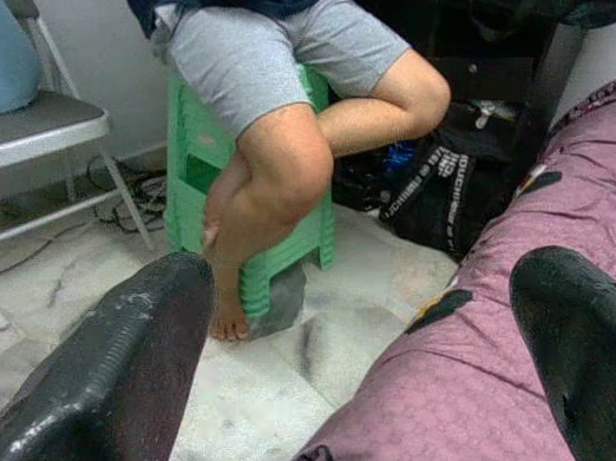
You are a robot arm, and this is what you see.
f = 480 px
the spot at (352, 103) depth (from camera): 96.7 centimetres
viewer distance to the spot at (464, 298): 62.9 centimetres
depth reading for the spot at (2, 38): 109.0 centimetres
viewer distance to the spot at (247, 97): 76.2 centimetres
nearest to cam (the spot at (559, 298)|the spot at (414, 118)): The spot at (559, 298)
